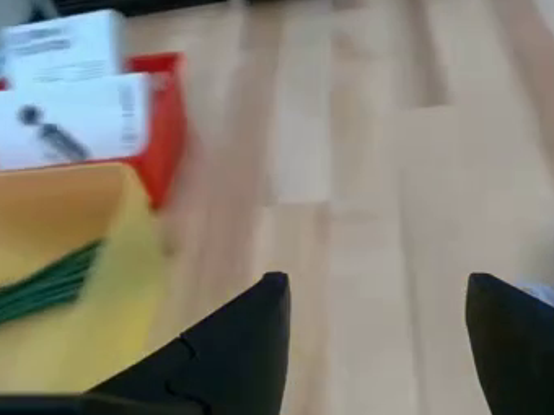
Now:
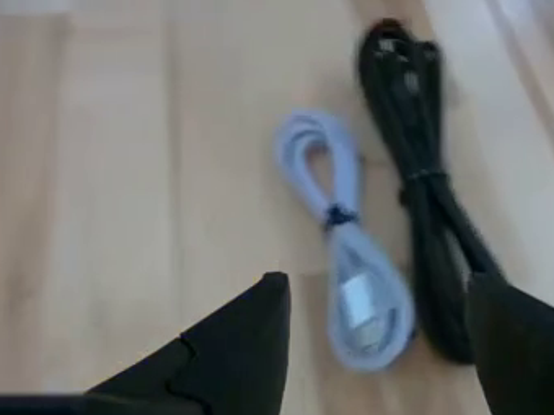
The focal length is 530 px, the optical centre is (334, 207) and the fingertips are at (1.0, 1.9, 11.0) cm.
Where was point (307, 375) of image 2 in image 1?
out of view
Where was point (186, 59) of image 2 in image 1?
[418, 235]
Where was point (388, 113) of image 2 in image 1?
out of view
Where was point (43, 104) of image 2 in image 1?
[315, 276]
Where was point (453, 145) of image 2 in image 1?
out of view
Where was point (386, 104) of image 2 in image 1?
out of view
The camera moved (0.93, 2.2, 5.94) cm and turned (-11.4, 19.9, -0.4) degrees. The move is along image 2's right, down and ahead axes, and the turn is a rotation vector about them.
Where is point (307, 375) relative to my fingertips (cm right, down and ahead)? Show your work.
Same point in image 1: out of view, so can't triangulate
Depth by eye ~ 17.7 cm
Right of the camera = (x - centre x) * depth / focal length = (307 - 334) * 17.7 / 530 = -0.9 cm
Down from the camera = (y - centre y) * depth / focal length = (375 - 207) * 17.7 / 530 = 5.6 cm
Offset = (right, down, depth) - fingertips = (-0.9, 5.6, 17.7) - (1.0, 1.9, 11.0) = (-1.9, 3.7, 6.7) cm
Would the fingertips close on that exact spot? no
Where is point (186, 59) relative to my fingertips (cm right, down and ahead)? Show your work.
Same point in image 1: (418, 235)
Lens distortion: small
Without the rotation = (418, 235) rotated by (11.4, -19.9, 0.4) degrees = (231, 128)
Parallax in y = 128 - 59 = 69 px
Pixels from centre = 128 - 207 = -79 px
Depth = (focal length * move down - pixels from centre * move ahead) / parallax = (530 * 2.2 - (-79) * 5.94) / 69 = (1166 - (-469.26)) / 69 = 1635.26 / 69 = 23.7 cm
Right of the camera = (x - centre x) * depth / focal length = (186 - 334) * 23.7 / 530 = -6.6 cm
Down from the camera = (y - centre y) * depth / focal length = (59 - 207) * 23.7 / 530 = -6.6 cm
Offset = (right, down, depth) - fingertips = (-6.6, -6.6, 23.7) - (1.0, 1.9, 11.0) = (-7.6, -8.5, 12.7) cm
Would the fingertips close on that exact spot? no
